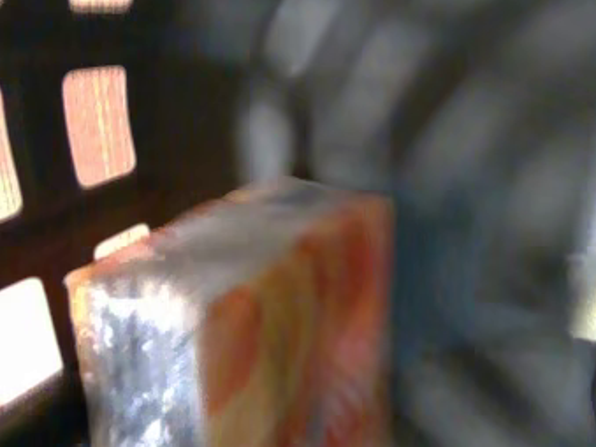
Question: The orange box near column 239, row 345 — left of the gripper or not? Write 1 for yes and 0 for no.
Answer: 1

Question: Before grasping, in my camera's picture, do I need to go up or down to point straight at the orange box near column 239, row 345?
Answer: Up.

